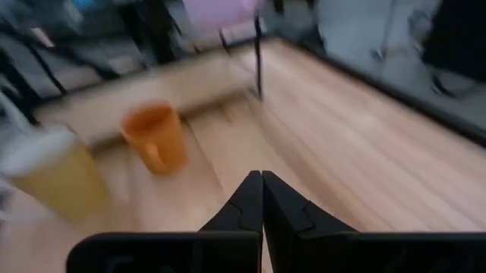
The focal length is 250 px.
Does dragging the handle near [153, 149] rightward take it away from the middle of the image?
Answer: No.
Would swinging the camera left bring the orange mug closer to the middle of the image?
Answer: Yes.
